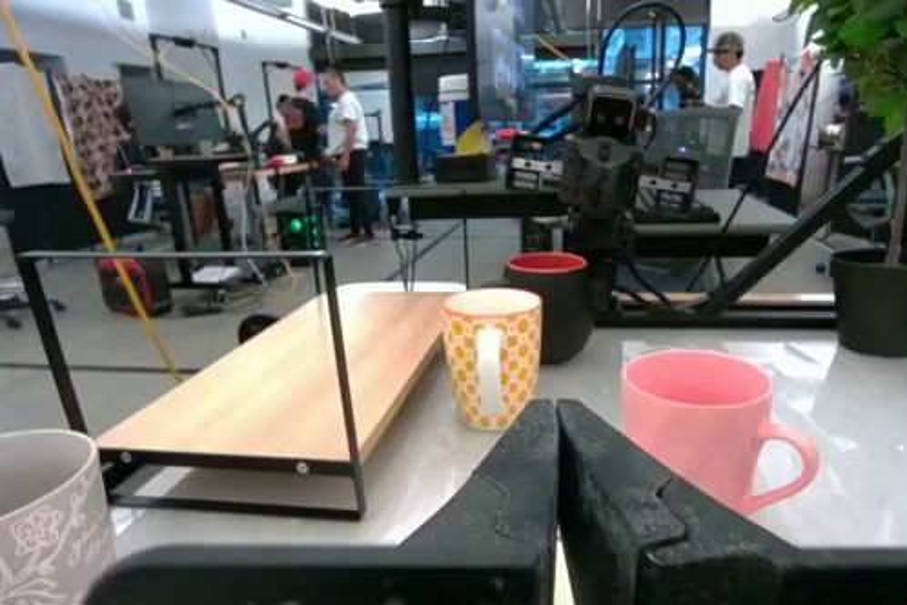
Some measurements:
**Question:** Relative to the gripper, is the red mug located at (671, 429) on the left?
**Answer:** No.

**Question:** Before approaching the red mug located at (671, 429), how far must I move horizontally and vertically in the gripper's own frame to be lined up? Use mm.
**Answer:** 86 right; 110 down

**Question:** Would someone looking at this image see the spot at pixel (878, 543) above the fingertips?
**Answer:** No.

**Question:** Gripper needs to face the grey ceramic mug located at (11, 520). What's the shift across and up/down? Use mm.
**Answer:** 230 left; 113 down

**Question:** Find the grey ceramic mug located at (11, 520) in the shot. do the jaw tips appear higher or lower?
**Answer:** Higher.

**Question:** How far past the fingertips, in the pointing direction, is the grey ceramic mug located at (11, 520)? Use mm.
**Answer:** 120

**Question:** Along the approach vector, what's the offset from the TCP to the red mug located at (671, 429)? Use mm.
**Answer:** 200

